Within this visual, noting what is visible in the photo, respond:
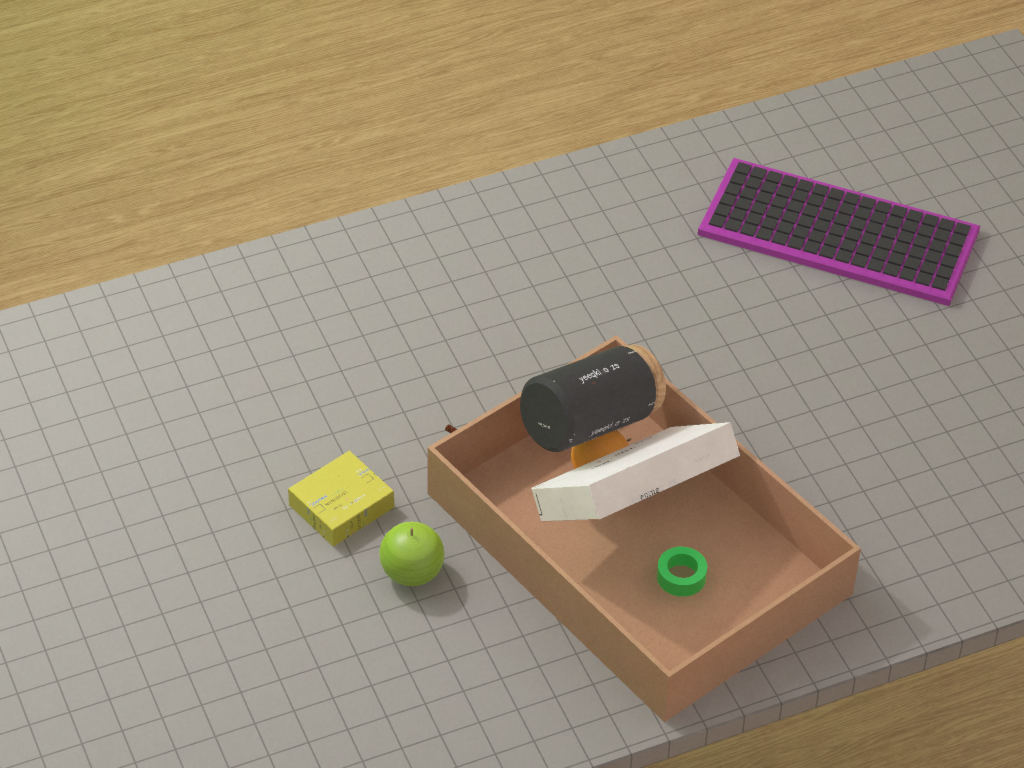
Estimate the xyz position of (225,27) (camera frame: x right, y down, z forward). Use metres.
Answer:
(-0.455, -0.566, 4.578)

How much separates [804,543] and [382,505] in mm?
443

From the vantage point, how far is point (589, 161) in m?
3.414

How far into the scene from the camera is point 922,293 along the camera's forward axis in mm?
3263

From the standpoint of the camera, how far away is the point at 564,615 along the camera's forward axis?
2.934m

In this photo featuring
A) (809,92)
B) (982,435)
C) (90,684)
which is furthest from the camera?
(809,92)

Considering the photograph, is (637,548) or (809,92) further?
(809,92)

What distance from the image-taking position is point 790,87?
4508 millimetres

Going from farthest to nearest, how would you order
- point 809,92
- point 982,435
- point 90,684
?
point 809,92 > point 982,435 > point 90,684

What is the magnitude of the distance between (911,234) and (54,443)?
100.4 centimetres

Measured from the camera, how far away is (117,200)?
4.307 metres

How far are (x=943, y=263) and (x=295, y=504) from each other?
0.807 meters

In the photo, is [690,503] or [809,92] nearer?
[690,503]

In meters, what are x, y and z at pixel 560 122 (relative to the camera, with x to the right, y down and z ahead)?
(0.075, -0.403, 4.443)

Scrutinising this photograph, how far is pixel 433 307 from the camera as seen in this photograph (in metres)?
3.247

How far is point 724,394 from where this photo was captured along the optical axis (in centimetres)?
316.6

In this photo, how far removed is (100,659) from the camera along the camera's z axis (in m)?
2.905

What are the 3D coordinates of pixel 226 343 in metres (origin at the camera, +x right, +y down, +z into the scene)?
(-0.317, -0.045, 3.203)

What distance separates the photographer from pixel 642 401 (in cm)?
300.8

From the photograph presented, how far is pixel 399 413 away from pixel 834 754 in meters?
0.859

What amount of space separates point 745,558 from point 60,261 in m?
1.555

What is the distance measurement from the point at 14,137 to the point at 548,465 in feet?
5.251
